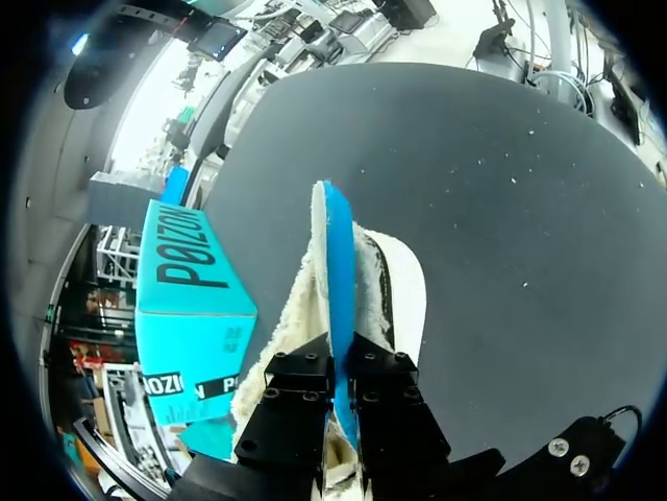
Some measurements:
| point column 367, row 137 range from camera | 8 inches |
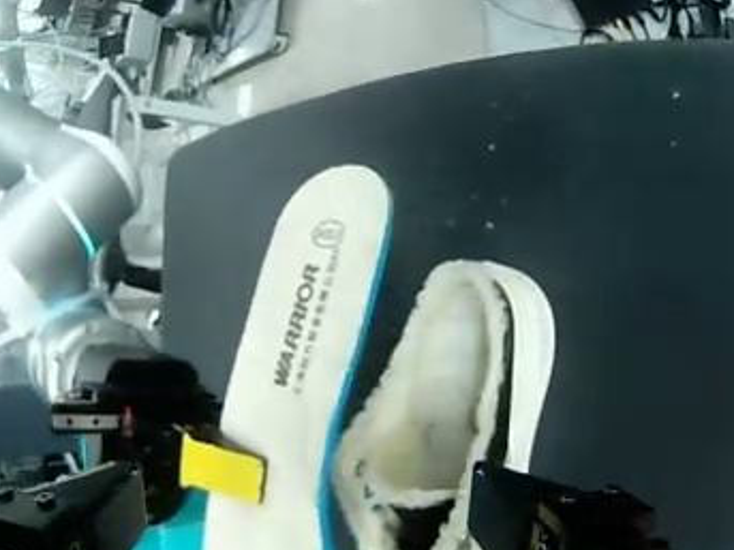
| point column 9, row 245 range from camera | 11 inches |
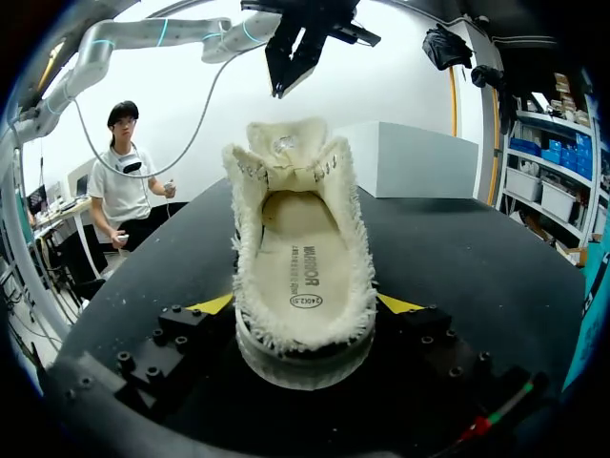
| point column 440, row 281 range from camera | 5 inches |
